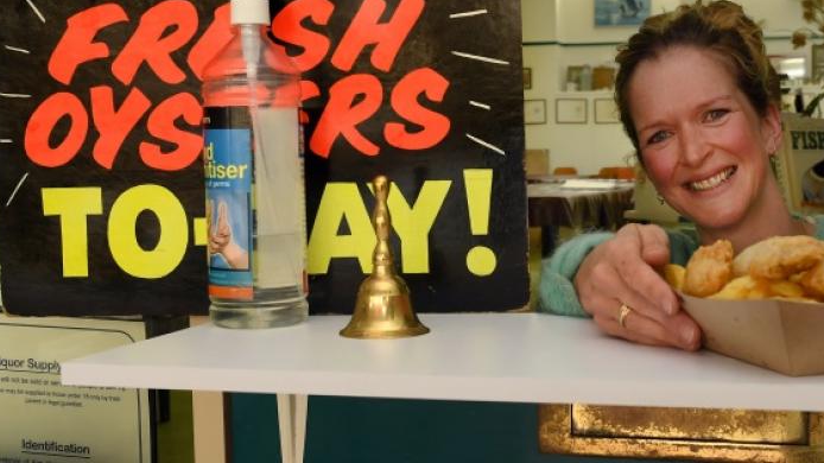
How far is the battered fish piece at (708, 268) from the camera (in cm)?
83.2
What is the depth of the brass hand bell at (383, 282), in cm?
98.9
